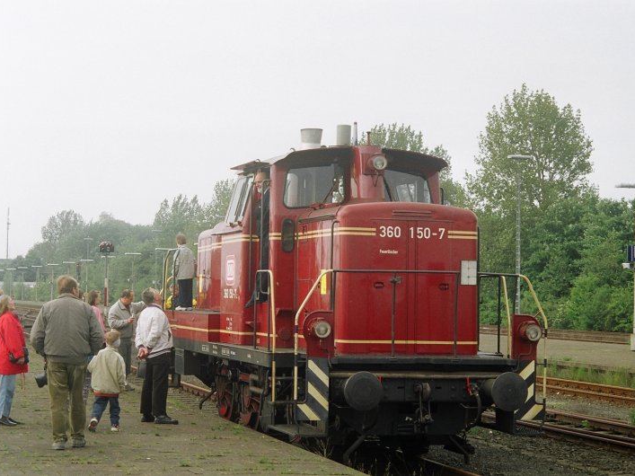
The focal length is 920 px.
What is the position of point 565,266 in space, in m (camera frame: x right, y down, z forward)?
(12.81, 1.46, 47.80)

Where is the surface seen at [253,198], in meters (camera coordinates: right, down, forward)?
(-0.79, -0.48, 11.34)

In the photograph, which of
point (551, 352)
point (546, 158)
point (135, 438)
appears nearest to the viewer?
point (135, 438)

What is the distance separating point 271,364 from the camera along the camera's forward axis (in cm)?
1004

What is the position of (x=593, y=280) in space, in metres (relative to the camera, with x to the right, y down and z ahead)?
(12.94, 2.00, 43.42)

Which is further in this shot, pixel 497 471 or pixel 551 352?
pixel 551 352

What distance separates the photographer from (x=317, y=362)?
30.7ft

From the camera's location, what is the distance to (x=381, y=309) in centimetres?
992

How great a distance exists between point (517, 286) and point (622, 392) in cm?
431

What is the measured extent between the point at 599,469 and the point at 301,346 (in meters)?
3.58

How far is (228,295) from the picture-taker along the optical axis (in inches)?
472

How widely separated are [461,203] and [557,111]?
25.8ft

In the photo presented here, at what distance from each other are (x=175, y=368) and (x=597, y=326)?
32636mm

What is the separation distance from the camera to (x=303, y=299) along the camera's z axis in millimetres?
10749

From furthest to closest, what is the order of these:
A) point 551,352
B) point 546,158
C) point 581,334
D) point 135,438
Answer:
point 546,158, point 581,334, point 551,352, point 135,438

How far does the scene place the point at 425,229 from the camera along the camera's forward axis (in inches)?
395

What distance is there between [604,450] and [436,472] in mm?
2663

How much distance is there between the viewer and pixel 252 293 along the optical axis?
11334 mm

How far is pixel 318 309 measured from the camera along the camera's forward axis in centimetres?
1034

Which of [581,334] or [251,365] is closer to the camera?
[251,365]

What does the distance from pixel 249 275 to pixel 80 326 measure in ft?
8.34

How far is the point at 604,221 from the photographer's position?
4588 cm

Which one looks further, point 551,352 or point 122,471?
point 551,352
